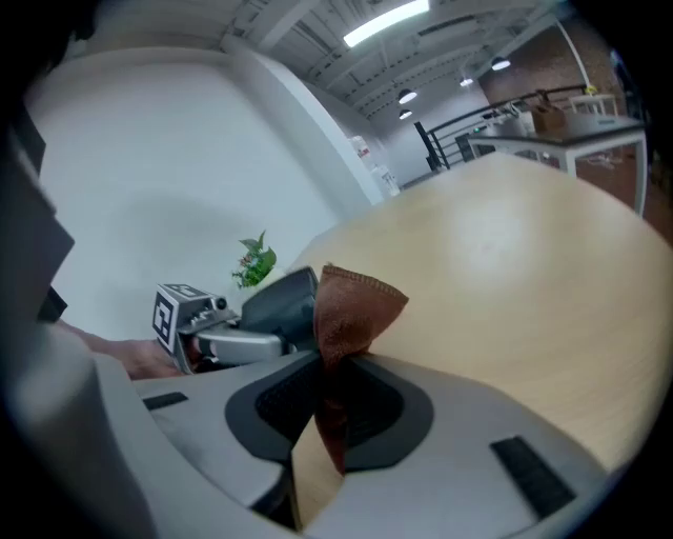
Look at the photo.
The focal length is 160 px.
| the spot at pixel x=436, y=259 depth | 23.4 cm |
| greater camera distance (the brown cloth near x=352, y=311, the spot at pixel x=447, y=142) | The spot at pixel x=447, y=142 |
| the spot at pixel x=447, y=320 z distance from camera | 15.5 cm |
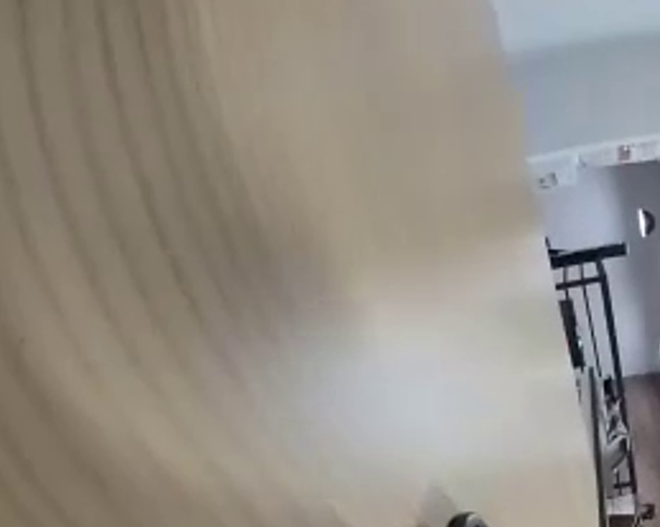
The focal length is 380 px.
| the spot at pixel x=656, y=126 depth | 85.4 cm |
| greater camera distance (the spot at pixel x=600, y=62, the spot at pixel x=230, y=431) | The spot at pixel x=600, y=62 |
| the spot at pixel x=584, y=95 z distance from camera | 94.3 cm |
